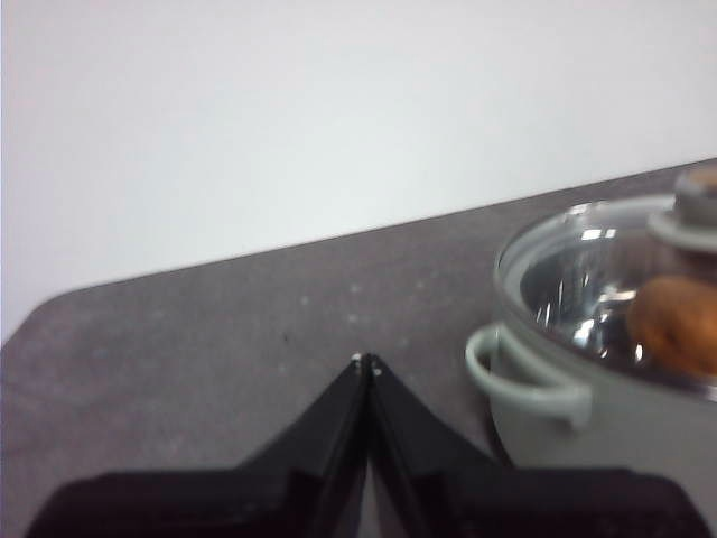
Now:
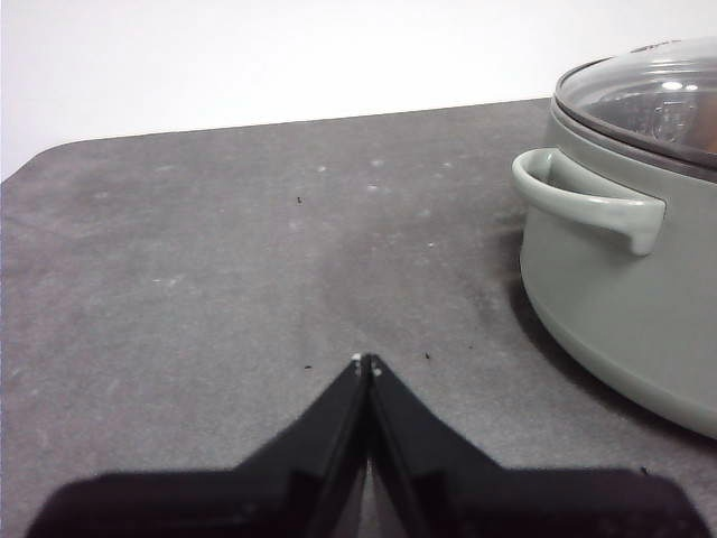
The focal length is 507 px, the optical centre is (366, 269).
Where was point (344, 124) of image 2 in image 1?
[322, 247]
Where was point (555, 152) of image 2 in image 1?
[501, 330]
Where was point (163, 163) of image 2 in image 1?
[155, 307]
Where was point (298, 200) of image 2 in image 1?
[285, 338]
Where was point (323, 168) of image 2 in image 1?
[306, 300]
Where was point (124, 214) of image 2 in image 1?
[123, 372]
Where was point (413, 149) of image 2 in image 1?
[388, 270]
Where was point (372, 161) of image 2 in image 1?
[351, 288]
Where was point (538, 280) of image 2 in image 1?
[506, 431]
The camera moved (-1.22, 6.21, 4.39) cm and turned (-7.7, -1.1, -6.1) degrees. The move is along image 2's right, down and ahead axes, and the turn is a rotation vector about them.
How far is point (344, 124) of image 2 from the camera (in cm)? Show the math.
In image 1: (322, 247)
Lens distortion: small
With the camera's turn undone = (322, 247) rotated by (7.7, 1.1, 6.1) degrees = (337, 174)
Disparity in y = 174 - 124 = 50 px
Pixels from centre = 174 - 269 = -95 px
Depth = (focal length * move down - pixels from centre * move ahead) / disparity = (507 * 6.21 - (-95) * 4.39) / 50 = (3148.47 - (-417.05)) / 50 = 3565.52 / 50 = 71.3 cm
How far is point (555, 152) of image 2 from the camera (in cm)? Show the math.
In image 1: (501, 330)
Lens distortion: small
With the camera's turn undone = (501, 330) rotated by (7.7, 1.1, 6.1) degrees = (507, 276)
Disparity in y = 276 - 152 = 124 px
Pixels from centre = 276 - 269 = 7 px
Depth = (focal length * move down - pixels from centre * move ahead) / disparity = (507 * 6.21 - 7 * 4.39) / 124 = (3148.47 - 30.73) / 124 = 3117.74 / 124 = 25.1 cm
